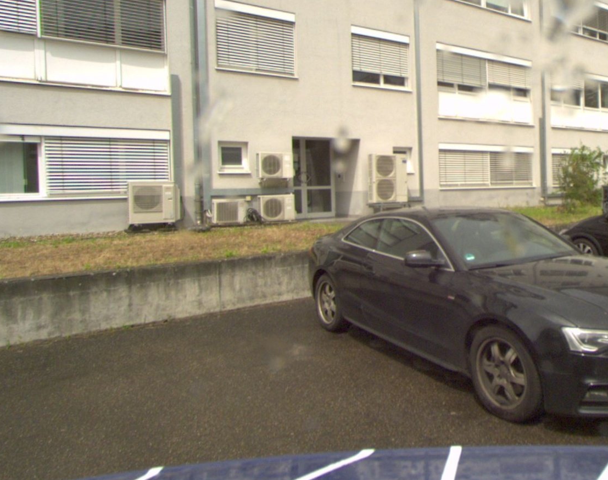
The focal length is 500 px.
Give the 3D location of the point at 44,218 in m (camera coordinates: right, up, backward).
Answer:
(-4.59, 0.47, -11.41)

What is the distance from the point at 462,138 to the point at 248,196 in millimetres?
6800

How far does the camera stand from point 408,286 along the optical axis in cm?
386

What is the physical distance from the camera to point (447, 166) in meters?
14.8

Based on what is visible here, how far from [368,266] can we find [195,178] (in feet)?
26.0

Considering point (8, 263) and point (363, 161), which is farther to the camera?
point (363, 161)

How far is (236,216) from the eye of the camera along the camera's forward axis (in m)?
12.1

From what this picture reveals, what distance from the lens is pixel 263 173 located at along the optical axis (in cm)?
1222

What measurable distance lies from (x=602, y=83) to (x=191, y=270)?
58.7ft

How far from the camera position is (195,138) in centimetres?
1207

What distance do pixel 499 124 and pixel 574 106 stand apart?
7.88 m

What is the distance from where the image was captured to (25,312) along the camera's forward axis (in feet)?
20.8

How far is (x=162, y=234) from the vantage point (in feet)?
37.6

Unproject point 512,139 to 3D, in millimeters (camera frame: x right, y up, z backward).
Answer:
(7021, 3383, -15608)

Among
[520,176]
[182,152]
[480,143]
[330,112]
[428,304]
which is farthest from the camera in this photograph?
[520,176]

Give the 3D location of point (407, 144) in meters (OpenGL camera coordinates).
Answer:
(3.01, 2.74, -14.14)

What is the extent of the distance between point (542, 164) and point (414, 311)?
1462 cm

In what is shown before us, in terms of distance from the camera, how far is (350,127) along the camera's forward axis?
1344cm

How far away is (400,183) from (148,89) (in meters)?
6.20

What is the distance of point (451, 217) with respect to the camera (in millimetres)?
13409

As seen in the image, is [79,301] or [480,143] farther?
[480,143]

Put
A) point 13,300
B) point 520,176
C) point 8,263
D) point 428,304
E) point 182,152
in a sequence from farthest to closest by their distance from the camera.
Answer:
point 520,176
point 182,152
point 8,263
point 13,300
point 428,304

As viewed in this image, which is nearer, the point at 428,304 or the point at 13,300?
the point at 428,304
